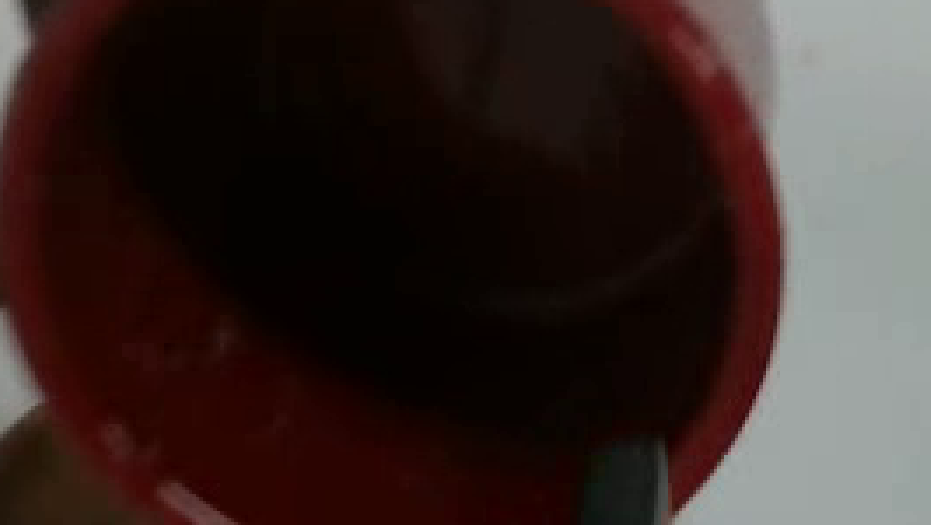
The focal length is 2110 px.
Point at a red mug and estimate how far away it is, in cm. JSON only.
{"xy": [386, 215], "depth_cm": 35.5}
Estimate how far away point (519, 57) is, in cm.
33.8
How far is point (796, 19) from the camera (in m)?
0.637
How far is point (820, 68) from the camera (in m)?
0.626
